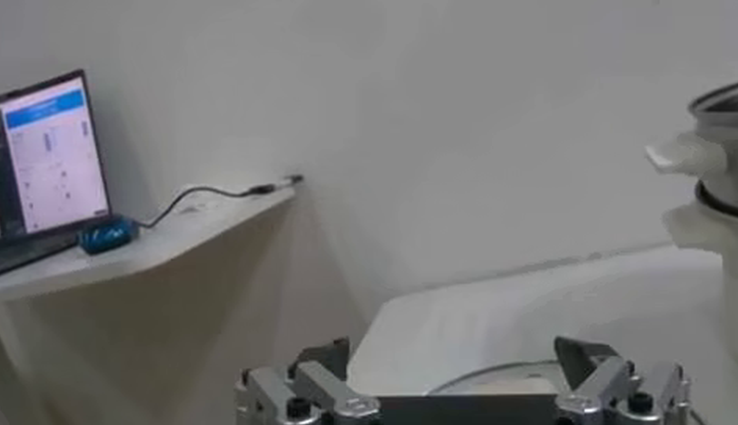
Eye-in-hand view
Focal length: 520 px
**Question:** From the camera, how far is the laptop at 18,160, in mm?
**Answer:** The camera is 919 millimetres from the laptop at 18,160.

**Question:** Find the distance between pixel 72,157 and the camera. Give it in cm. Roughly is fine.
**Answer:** Its depth is about 88 centimetres.

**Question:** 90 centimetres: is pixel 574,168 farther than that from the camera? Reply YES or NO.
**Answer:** NO

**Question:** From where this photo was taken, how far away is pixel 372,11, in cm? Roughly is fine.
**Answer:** Estimated at 73 centimetres.

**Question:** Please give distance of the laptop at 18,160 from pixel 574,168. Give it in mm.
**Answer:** It comes to 895 millimetres.

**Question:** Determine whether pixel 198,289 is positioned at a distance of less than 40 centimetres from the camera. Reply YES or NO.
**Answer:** NO

